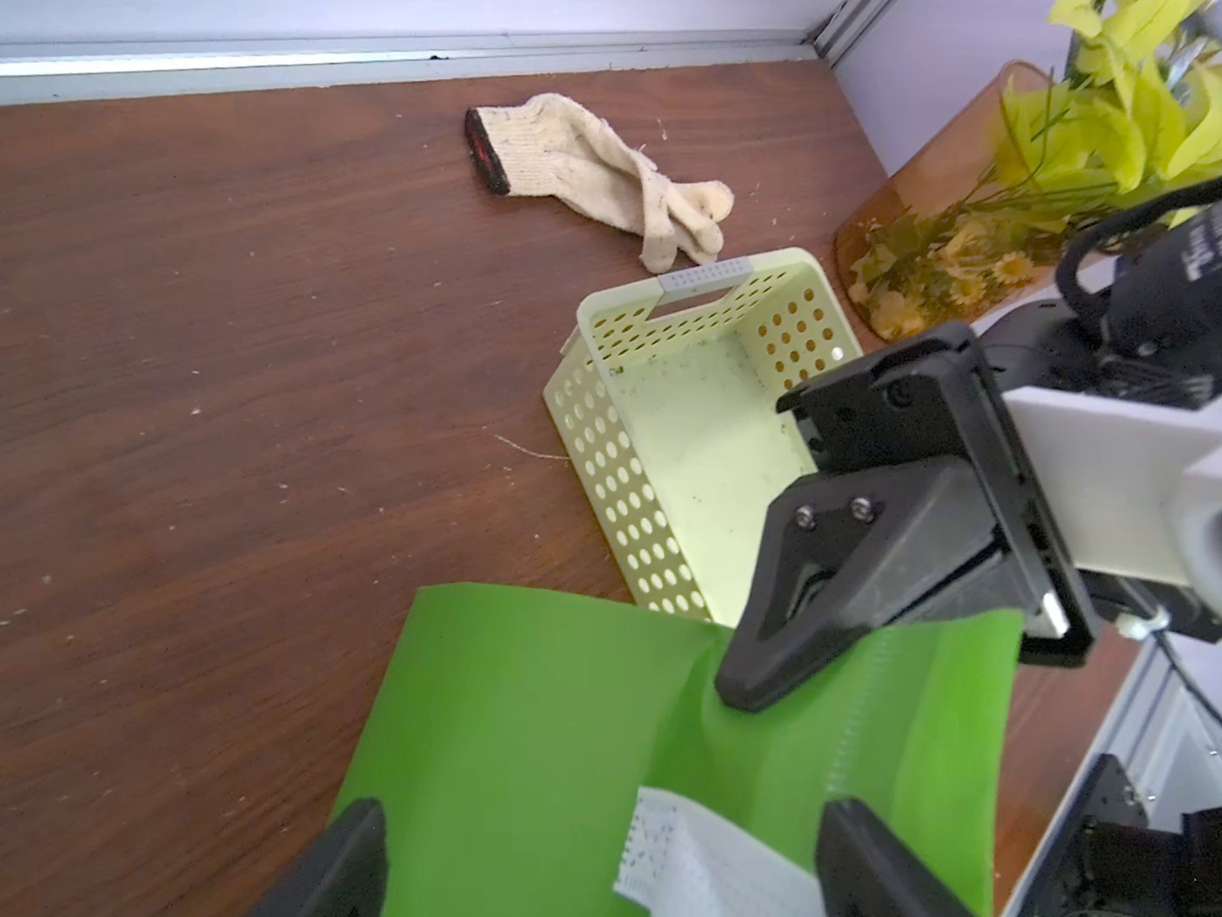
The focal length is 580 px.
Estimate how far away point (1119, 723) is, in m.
0.571
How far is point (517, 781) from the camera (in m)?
0.179
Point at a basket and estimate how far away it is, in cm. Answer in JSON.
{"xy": [679, 366], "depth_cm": 44.2}
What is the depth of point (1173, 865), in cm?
43.7
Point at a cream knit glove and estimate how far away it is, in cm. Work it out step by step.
Location: (546, 149)
Edges: (467, 113), (722, 242)
Size in the image = √((722 - 467)² + (242 - 113)²) = 286 px
Actual size ≈ 21.2 cm
Depth = focal length · actual size / size in the image = 580 · 21.2 / 286 = 43.0 cm
